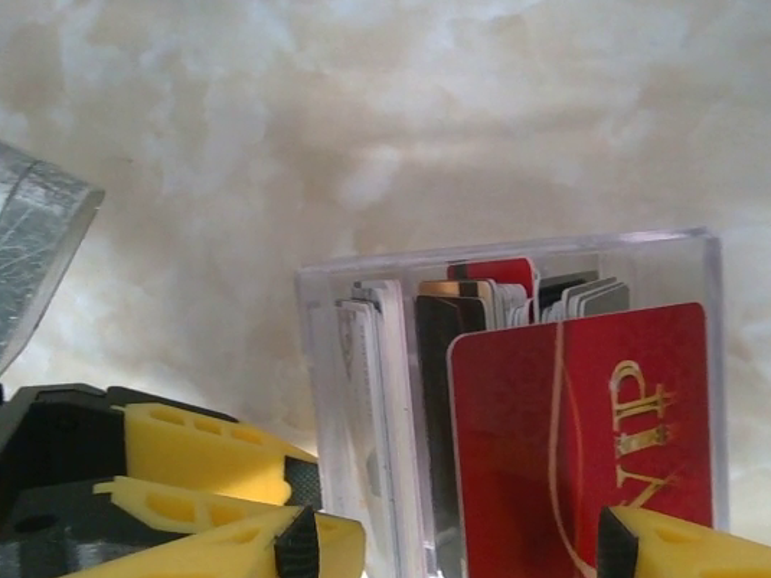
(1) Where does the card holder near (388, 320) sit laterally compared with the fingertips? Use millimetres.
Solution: Roughly 16 millimetres to the left for the card holder near (388, 320).
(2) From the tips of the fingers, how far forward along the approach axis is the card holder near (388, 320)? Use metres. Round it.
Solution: It's 0.05 metres.
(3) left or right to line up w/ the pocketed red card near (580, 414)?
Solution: The answer is right.
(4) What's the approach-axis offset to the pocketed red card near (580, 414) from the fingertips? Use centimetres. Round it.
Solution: Approx. 2 centimetres.
